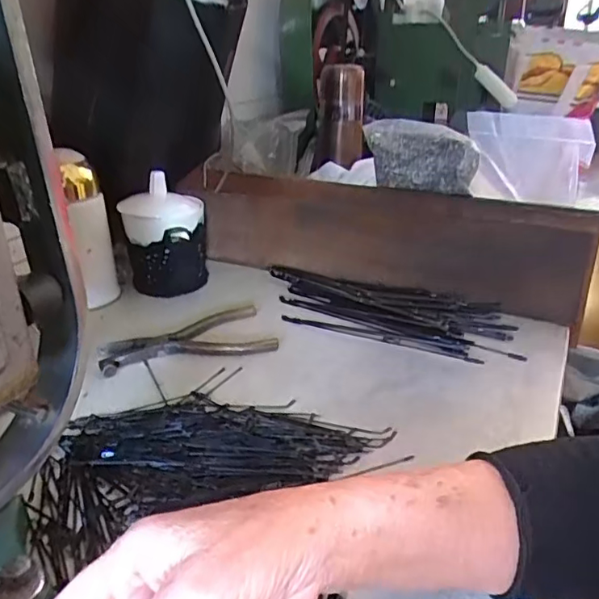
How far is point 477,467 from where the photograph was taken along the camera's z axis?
0.282 m

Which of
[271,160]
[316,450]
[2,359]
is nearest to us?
[2,359]

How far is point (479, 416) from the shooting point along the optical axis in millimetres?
429

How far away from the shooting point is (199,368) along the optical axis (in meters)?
0.489

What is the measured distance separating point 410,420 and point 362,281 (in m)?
0.258

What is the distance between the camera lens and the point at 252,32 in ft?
3.091

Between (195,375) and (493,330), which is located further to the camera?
(493,330)

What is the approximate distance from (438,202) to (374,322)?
15.0 centimetres

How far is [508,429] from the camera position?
42.1cm

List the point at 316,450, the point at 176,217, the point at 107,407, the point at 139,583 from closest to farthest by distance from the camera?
the point at 139,583, the point at 316,450, the point at 107,407, the point at 176,217

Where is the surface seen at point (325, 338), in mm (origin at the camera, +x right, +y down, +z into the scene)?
(25, 38, 534)

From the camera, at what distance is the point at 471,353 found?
0.503 meters

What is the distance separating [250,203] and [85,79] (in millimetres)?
217

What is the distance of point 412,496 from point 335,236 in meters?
0.410

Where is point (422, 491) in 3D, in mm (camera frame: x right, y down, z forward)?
(57, 89, 257)

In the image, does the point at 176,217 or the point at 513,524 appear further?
the point at 176,217

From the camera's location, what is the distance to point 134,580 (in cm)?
22.0

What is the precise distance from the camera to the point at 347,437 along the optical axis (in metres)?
0.401

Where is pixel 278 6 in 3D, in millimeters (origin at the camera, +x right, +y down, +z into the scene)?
(-34, -460, 868)

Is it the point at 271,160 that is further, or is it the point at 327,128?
the point at 271,160

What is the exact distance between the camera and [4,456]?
244mm

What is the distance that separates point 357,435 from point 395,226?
0.275 meters

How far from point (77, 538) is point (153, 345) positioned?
0.685 ft
